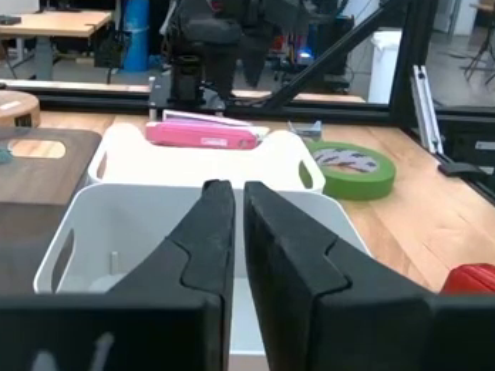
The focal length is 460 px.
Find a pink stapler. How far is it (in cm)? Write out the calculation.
Location: (187, 130)
Opposite edges: (147, 126), (261, 137)
Apparent size = √((261 - 147)² + (137 - 126)²) = 115 px
Actual size ≈ 12.4 cm
Depth = focal length × actual size / apparent size = 460 × 12.4 / 115 = 49.6 cm
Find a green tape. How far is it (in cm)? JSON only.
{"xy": [357, 169], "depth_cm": 54.3}
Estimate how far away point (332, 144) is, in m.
0.61
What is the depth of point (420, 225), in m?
0.48
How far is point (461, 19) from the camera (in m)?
4.19
